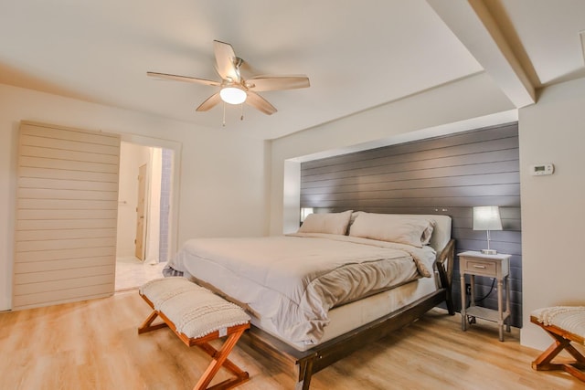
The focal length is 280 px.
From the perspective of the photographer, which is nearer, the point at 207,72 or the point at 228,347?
the point at 228,347

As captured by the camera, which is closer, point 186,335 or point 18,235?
point 186,335

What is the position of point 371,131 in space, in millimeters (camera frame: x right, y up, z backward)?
(1000, 798, -3537)

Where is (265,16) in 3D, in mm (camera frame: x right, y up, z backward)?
(-180, 1193, -1871)

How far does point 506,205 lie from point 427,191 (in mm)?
800

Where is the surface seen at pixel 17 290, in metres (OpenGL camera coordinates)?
(-2.92, -1.02, -2.97)

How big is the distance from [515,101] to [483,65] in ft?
2.62

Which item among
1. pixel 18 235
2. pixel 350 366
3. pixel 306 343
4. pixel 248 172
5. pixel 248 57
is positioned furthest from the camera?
pixel 248 172

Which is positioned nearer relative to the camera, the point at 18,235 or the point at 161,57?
the point at 161,57

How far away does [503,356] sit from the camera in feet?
7.02

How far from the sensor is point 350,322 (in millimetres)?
1879

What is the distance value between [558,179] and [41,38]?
4.18 metres

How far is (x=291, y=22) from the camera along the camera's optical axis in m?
1.92

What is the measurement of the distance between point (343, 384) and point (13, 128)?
4072 mm

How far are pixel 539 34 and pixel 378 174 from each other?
2263mm

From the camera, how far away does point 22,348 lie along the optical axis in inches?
84.0

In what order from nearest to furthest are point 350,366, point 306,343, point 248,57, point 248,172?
point 306,343 → point 350,366 → point 248,57 → point 248,172

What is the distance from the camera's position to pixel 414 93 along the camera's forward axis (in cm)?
305

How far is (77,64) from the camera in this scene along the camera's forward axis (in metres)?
2.53

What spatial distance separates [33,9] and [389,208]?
3789 mm

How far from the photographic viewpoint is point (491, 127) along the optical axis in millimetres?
2865

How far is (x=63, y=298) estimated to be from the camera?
10.5 ft

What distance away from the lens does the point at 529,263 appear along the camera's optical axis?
2.33 metres
